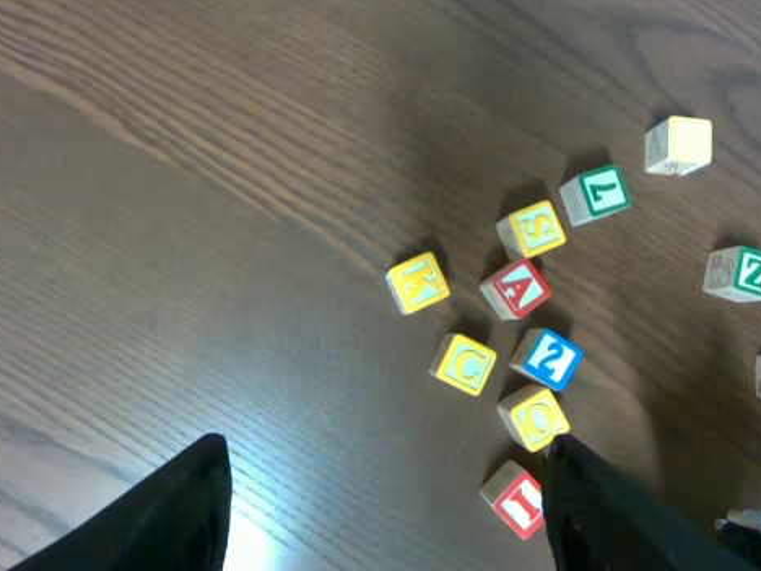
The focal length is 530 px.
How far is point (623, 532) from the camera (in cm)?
6.5
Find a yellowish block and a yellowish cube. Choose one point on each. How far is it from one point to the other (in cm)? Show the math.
Yellowish block: at (532, 415), depth ≈ 32.7 cm
Yellowish cube: at (532, 235), depth ≈ 33.7 cm
Difference in the image plane ≈ 11.3 cm
Depth difference = 33.7 - 32.7 = 1.0 cm
Straight-line distance = sqrt(difference in the image plane^2 + depth difference^2) = sqrt(11.3^2 + 1.0^2) = 11.3 cm
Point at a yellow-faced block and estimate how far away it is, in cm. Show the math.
Location: (417, 283)
Edge pixels: (394, 294), (441, 272)
Size in pixels = sqrt((441 - 394)^2 + (294 - 272)^2) = 52 px
Physical size ≈ 3.2 cm
Depth = focal length * physical size / size in pixels = 530 * 3.2 / 52 = 32.6 cm
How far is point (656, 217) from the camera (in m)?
0.38
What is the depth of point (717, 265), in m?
0.36
